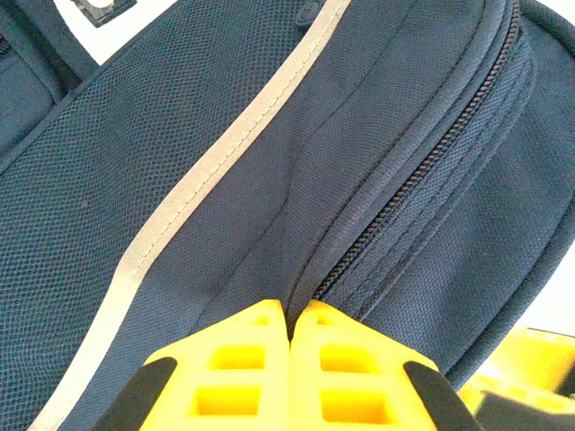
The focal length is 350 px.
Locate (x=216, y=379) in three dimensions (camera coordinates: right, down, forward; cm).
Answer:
(-1.1, 2.7, 5.9)

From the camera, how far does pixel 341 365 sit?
72mm

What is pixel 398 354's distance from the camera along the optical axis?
6.6 centimetres

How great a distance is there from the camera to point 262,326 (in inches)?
3.06

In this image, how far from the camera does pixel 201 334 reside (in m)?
0.073

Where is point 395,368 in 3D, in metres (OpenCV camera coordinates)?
(0.019, 0.027, 0.061)

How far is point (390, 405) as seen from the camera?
0.055 metres

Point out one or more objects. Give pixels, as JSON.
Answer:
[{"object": "backpack", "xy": [269, 180]}]

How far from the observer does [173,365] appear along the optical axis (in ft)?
0.203

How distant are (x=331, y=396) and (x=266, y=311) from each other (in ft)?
0.096

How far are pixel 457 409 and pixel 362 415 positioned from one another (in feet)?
0.052

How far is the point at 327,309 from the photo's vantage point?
0.085m

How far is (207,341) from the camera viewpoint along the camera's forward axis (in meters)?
0.070
